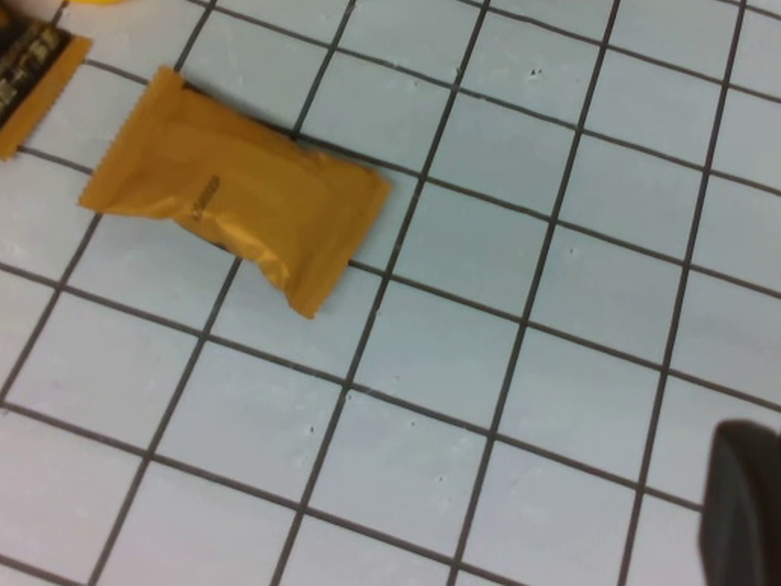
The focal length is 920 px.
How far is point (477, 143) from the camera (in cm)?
33.3
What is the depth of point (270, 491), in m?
0.276
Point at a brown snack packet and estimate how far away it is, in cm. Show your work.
Position in the image: (192, 162)
Endpoints: (119, 133), (353, 251)
Apparent span = √((353 − 119)² + (251 − 133)²) = 262 px
Actual span ≈ 8.8 cm
Depth = focal length × actual span ÷ apparent span = 920 × 8.8 ÷ 262 = 30.9 cm
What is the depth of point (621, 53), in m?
0.356
